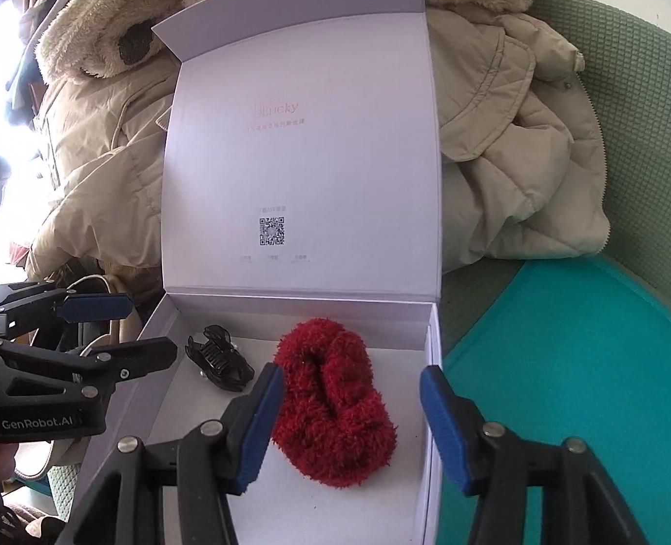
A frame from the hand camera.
> Taking depth into account, what's the distance between the teal cushion located at <572, 368> and the open white box located at <304, 312>? (in centimeters) Leave out the unit.
22.6
> Next, the distance between the fluffy red scrunchie located at <333, 401> and the beige padded coat located at <499, 148>. (in centimeters) Leave out the unit.
25.4
> What's the distance between the point at <566, 277> and the point at <446, 80>? (in centimeters) Leave out the unit.
24.2
> Please report the distance between the lens and the beige padded coat located at <499, 148>. (in centimeters) Leave out the unit.
23.1
